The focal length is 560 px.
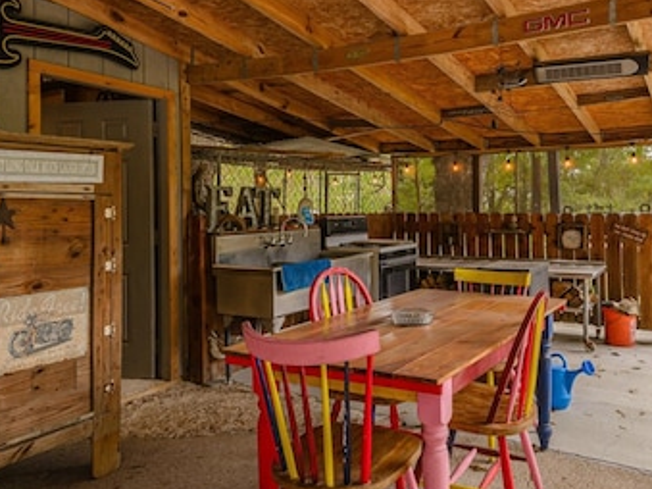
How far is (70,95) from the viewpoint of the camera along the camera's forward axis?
19.0 feet

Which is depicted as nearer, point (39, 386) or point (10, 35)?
point (39, 386)

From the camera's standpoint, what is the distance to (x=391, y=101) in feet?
21.4

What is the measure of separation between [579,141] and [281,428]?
21.5 feet

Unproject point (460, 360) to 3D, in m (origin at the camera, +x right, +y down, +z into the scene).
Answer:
(0.52, 0.44, 2.09)

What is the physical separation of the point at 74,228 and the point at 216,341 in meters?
2.18

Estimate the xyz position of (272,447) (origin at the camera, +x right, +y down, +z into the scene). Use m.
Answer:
(-0.19, 0.76, 2.20)

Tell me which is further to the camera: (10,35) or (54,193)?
(10,35)

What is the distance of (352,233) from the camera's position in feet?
22.4

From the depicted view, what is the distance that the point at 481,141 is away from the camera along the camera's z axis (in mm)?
7665

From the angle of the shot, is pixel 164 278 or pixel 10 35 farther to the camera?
pixel 164 278

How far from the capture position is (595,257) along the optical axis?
20.8ft

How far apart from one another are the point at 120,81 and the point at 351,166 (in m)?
4.18

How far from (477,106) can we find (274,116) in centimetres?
277

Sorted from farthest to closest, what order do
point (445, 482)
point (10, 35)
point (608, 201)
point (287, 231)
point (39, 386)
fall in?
point (608, 201), point (287, 231), point (10, 35), point (39, 386), point (445, 482)

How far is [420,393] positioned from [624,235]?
527 centimetres

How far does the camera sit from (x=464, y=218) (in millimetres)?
7428

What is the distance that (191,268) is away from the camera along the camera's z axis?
16.8 ft

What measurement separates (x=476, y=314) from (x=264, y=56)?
3.09m

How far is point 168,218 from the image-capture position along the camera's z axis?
498cm

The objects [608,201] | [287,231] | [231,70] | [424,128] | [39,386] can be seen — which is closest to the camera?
[39,386]

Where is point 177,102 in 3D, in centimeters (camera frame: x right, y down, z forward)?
(-127, -125, 508)

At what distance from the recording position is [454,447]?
3.00 m
